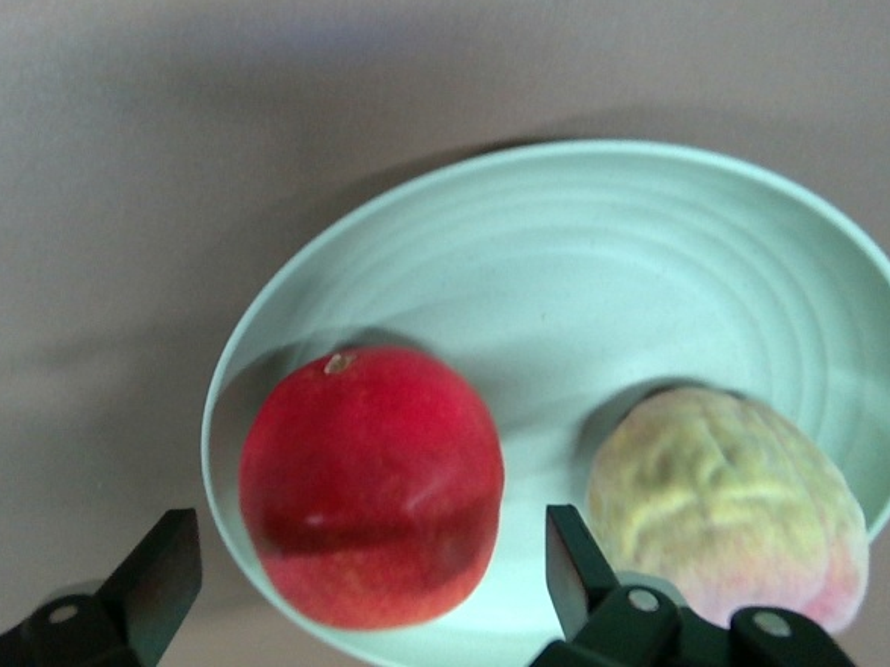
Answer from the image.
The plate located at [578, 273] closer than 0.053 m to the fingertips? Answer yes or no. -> No.
